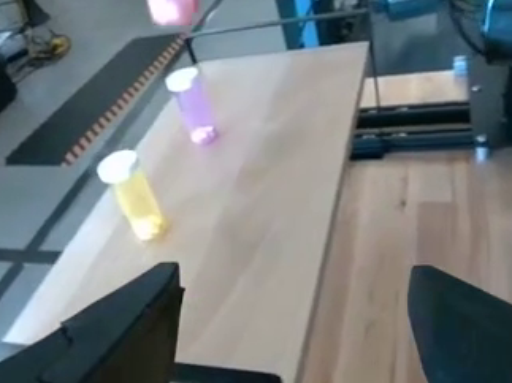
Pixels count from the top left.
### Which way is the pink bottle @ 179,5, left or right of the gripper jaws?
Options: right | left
left

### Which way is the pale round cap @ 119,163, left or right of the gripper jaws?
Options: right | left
left

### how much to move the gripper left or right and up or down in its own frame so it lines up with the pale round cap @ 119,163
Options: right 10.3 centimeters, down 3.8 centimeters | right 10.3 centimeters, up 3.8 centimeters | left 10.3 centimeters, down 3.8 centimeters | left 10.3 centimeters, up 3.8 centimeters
left 10.3 centimeters, down 3.8 centimeters

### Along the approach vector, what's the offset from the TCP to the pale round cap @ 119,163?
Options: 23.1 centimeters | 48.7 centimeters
23.1 centimeters

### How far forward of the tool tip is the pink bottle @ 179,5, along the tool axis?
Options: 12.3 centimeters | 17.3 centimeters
12.3 centimeters

